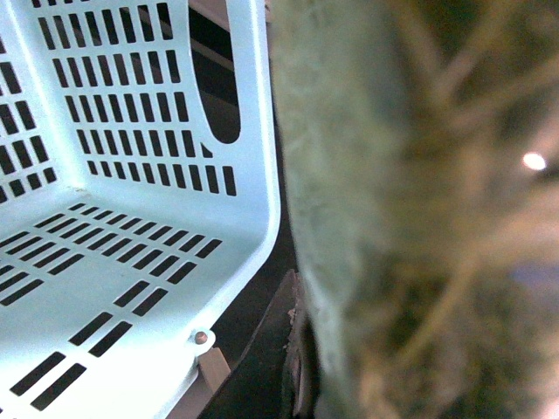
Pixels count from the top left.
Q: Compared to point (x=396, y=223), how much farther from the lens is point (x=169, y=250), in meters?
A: about 0.183 m
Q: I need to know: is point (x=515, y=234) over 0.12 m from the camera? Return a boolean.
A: false
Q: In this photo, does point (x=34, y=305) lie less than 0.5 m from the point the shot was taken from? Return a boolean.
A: true
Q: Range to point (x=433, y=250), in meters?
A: about 0.064 m
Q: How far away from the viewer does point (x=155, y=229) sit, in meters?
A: about 0.273 m
